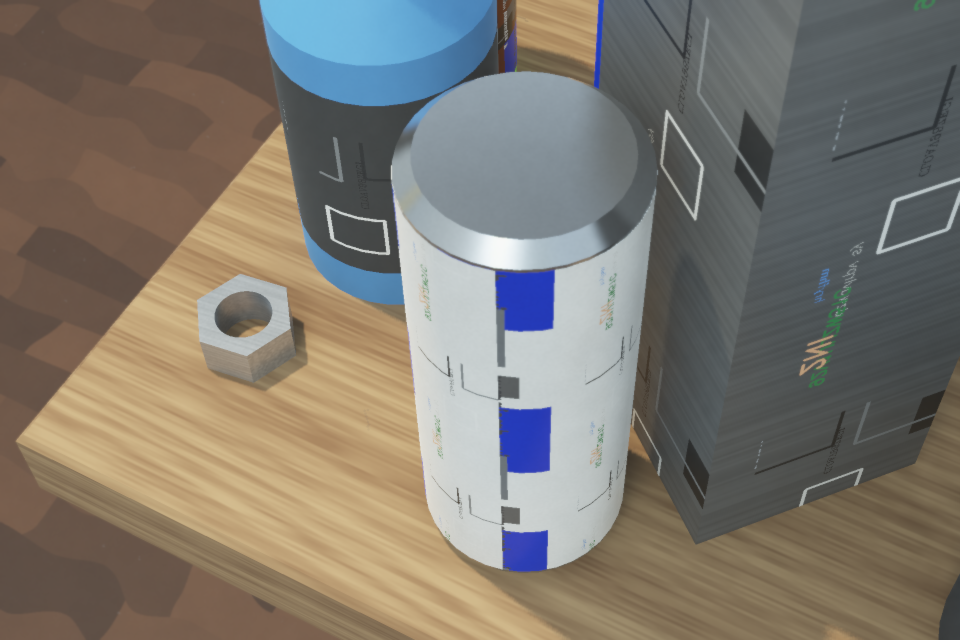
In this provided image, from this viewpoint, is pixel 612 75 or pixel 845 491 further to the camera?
pixel 845 491

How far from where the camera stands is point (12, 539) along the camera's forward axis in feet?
3.95

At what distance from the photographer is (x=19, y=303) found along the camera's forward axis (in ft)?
4.42

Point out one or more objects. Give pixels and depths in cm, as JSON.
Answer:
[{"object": "nut", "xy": [239, 308], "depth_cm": 43.1}]

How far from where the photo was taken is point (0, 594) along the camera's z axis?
117.5 centimetres

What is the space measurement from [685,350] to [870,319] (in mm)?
43

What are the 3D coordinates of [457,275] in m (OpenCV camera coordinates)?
(-0.004, -0.009, 0.286)

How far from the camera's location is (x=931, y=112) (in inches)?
10.83

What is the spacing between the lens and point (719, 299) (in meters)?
0.32

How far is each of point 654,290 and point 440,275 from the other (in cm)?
8.2

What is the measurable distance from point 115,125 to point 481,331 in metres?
1.25

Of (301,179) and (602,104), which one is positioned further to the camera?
(301,179)

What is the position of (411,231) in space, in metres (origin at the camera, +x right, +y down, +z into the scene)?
(-0.013, -0.017, 0.289)

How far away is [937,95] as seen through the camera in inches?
10.70

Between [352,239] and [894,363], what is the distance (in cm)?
15.4

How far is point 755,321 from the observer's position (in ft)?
1.02

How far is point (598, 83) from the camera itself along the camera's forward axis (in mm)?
346

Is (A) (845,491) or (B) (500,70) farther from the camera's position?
(B) (500,70)
